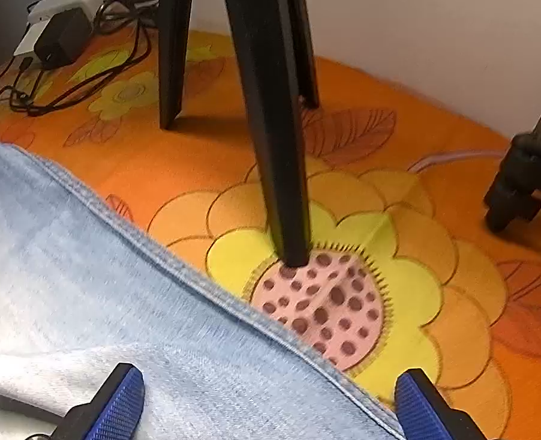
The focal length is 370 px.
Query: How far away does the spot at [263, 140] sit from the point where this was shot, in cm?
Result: Around 11.4 cm.
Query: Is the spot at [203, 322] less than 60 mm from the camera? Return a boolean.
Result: False
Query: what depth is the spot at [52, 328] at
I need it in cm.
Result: Around 12.3 cm.
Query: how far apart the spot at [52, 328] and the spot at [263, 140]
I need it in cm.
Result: Around 10.7 cm.
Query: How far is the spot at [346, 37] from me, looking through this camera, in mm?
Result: Around 245 mm.
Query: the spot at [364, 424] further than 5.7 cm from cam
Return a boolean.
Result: True
